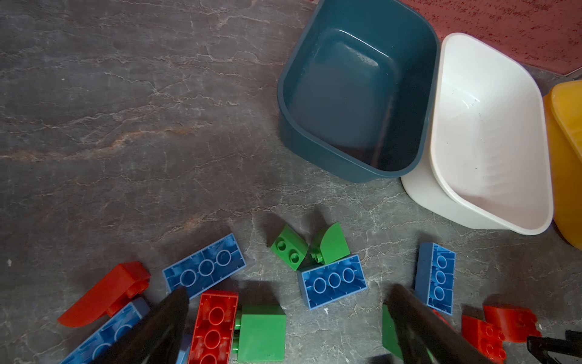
Input: Identify whether the blue brick at (205,268) is left or right of the gripper in the image.
Output: The blue brick at (205,268)? left.
Input: How far is it, along the gripper's heading, from the fingertips to the blue brick at (205,268), in m?
Output: 0.071 metres more.
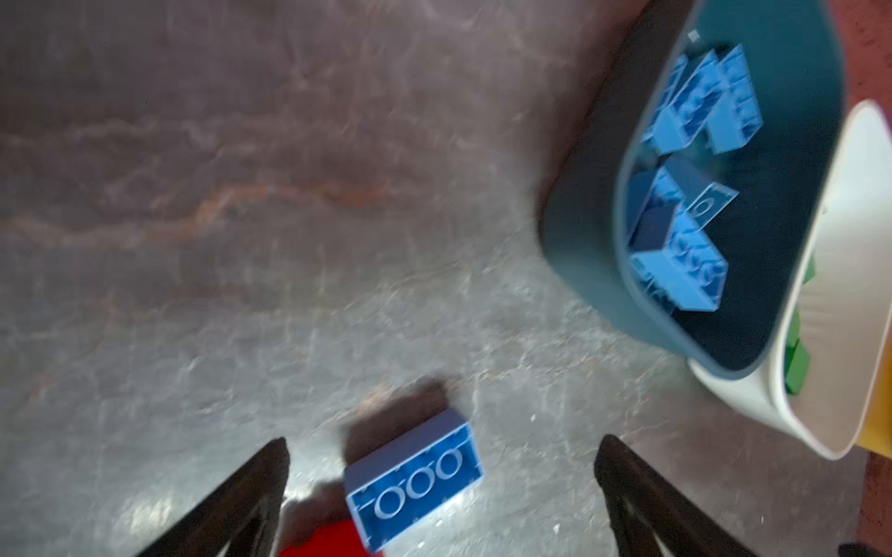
Input: How far is it, along the gripper's heading, from the fingertips to the blue brick at (425,467), in m?
Output: 0.038 metres more.
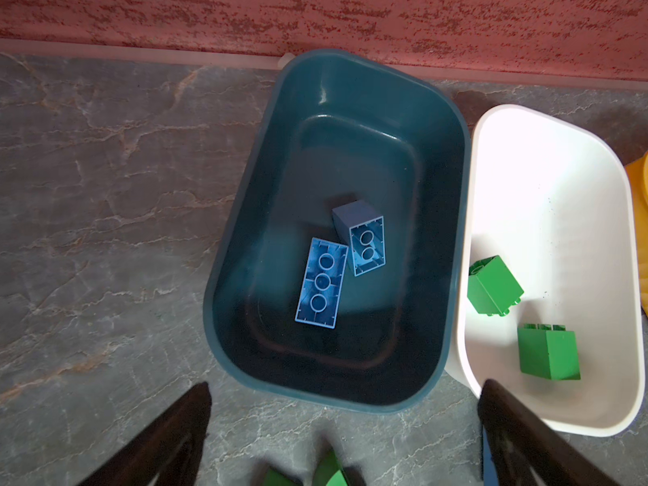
Input: How far is it, along the gripper's heading, from the fingertips to the blue brick at (322,282), in m?
Output: 0.125 metres more.
